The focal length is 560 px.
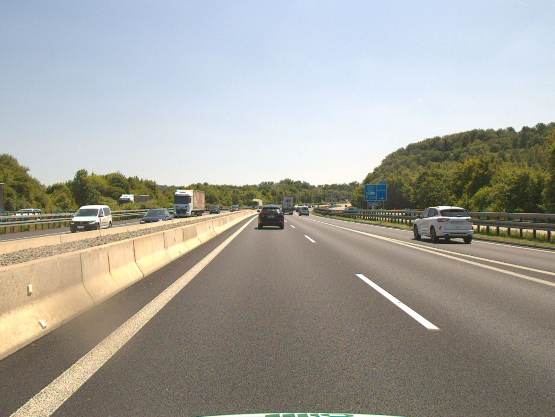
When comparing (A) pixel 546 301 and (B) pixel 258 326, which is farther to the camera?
(A) pixel 546 301

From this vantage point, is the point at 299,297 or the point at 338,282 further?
the point at 338,282

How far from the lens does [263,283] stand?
11682 mm

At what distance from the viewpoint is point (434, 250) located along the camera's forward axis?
21.3 meters

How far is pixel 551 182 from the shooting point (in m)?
56.3

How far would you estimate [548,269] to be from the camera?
1466 centimetres

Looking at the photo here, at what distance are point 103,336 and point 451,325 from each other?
175 inches

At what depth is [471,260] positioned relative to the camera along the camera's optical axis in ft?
55.7

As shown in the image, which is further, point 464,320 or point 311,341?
point 464,320

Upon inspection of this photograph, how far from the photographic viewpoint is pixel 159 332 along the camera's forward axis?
703 cm

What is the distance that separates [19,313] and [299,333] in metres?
3.22

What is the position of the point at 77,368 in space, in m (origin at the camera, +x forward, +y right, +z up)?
(5.36, -1.91, -1.45)

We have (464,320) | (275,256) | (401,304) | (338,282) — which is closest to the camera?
(464,320)

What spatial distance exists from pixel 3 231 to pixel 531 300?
40.1 m

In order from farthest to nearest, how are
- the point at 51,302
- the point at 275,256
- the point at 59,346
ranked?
the point at 275,256, the point at 51,302, the point at 59,346

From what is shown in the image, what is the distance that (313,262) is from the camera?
52.6 ft

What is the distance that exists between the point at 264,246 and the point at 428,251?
6.29 m

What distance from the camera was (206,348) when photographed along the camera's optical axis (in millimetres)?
6230

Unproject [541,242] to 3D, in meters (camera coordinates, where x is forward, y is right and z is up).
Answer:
(24.89, 11.75, -1.42)

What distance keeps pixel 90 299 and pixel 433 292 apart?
601 centimetres

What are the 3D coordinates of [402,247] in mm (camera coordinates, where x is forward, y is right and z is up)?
(22564, 5022, -1490)

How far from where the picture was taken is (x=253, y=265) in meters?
15.2

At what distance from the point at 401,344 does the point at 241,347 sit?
1854 mm
